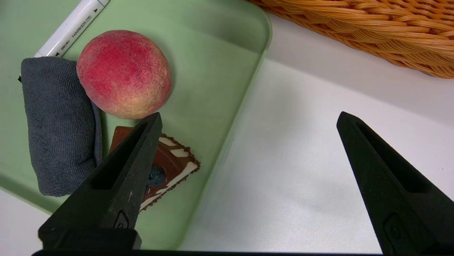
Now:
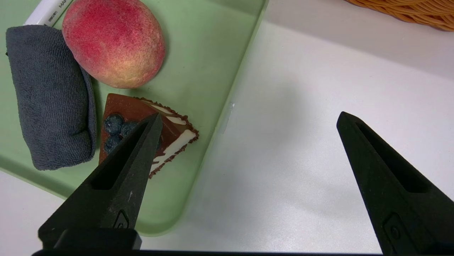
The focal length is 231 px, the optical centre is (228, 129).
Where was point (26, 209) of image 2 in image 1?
[27, 231]
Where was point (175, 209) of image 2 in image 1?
[174, 237]
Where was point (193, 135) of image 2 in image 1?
[195, 166]
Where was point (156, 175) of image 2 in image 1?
[157, 203]
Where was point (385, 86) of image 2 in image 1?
[378, 125]
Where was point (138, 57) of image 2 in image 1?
[146, 93]
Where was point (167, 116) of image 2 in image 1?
[171, 149]
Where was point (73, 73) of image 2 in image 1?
[83, 103]
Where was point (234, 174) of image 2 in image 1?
[233, 205]
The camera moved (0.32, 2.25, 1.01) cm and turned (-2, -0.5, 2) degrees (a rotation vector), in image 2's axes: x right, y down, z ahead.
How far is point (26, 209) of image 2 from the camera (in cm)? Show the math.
In image 1: (27, 231)
Lens distortion: small
Corrected for the turn = (27, 231) rotated by (2, 0.5, -2) degrees = (37, 228)
Parallax in y = 228 - 209 = 19 px
Pixels from centre = 228 - 129 = 99 px
Depth = (focal length · move down - pixels from centre · move ahead) / parallax = (231 · 2.25 - 99 · 1.01) / 19 = (519.75 - 99.99) / 19 = 419.76 / 19 = 22.1 cm
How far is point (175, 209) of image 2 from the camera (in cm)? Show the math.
In image 1: (174, 237)
Lens distortion: small
Corrected for the turn = (174, 237) rotated by (2, 0.5, -2) degrees = (181, 229)
Parallax in y = 229 - 209 = 20 px
Pixels from centre = 229 - 129 = 100 px
Depth = (focal length · move down - pixels from centre · move ahead) / parallax = (231 · 2.25 - 100 · 1.01) / 20 = (519.75 - 101) / 20 = 418.75 / 20 = 20.9 cm
